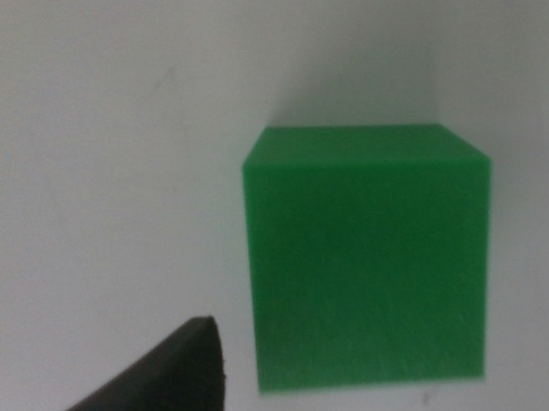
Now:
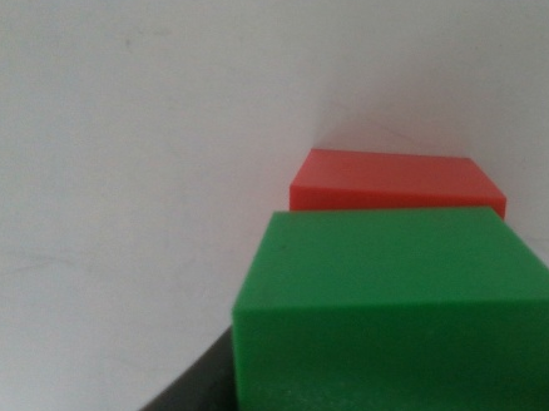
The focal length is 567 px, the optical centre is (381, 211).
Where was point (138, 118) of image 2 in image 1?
out of view
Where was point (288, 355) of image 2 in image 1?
moved
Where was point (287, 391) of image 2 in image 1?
moved
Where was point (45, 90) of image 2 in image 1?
out of view
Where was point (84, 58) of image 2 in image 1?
out of view
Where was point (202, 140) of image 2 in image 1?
out of view
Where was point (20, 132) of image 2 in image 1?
out of view
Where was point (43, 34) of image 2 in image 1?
out of view
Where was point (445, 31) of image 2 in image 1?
out of view
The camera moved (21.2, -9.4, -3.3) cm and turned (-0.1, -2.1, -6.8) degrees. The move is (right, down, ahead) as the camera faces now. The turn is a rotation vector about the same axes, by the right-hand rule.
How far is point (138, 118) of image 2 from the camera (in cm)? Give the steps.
In image 1: out of view, so can't triangulate
Depth by eye ≈ 16.5 cm
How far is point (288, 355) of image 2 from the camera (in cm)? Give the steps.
In image 1: it moved, so can't triangulate
Depth by eye ≈ 8.3 cm
